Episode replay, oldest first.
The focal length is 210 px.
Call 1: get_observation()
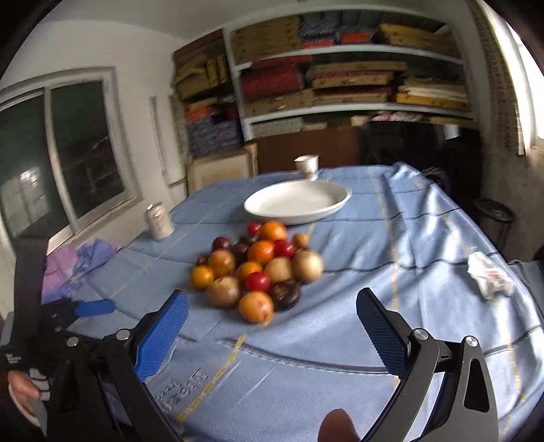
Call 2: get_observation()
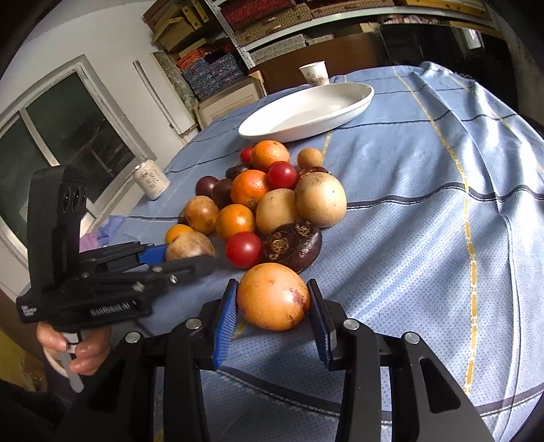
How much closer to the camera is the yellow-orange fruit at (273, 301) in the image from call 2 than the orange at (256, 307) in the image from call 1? 0.126 metres
